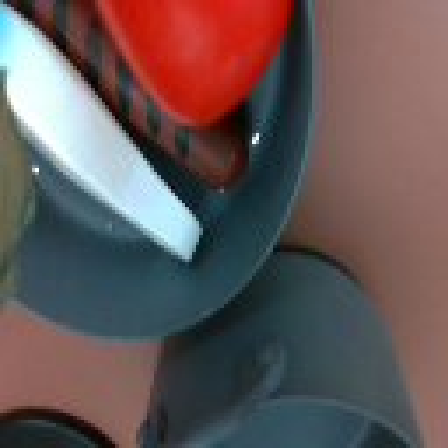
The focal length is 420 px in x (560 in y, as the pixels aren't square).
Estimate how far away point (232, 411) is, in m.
0.126
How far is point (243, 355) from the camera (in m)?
0.141
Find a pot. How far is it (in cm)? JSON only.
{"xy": [281, 393], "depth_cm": 13.0}
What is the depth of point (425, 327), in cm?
19.2
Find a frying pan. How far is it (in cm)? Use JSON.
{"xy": [264, 229], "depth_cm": 13.8}
